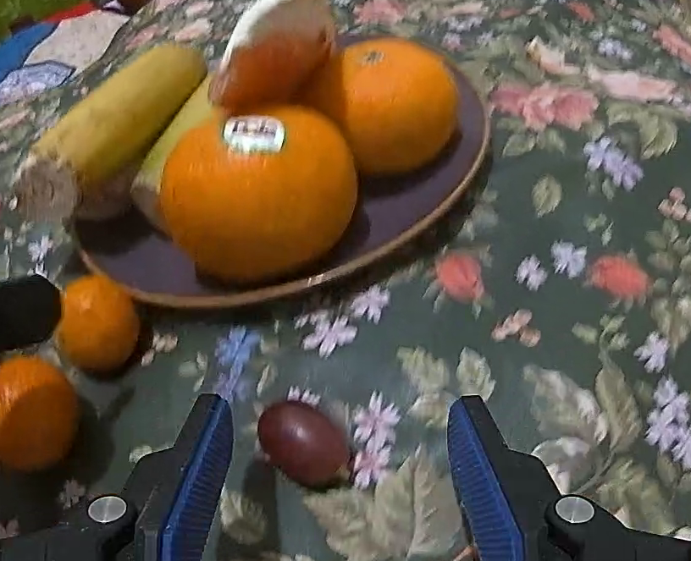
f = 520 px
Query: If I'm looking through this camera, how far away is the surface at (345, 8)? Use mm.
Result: roughly 407 mm
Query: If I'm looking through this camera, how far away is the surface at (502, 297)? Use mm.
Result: roughly 167 mm
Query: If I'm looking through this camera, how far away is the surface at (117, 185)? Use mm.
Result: roughly 199 mm
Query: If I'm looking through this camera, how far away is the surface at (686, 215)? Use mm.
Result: roughly 190 mm
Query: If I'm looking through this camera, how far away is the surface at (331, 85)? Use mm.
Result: roughly 189 mm
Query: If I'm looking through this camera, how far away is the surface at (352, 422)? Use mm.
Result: roughly 147 mm
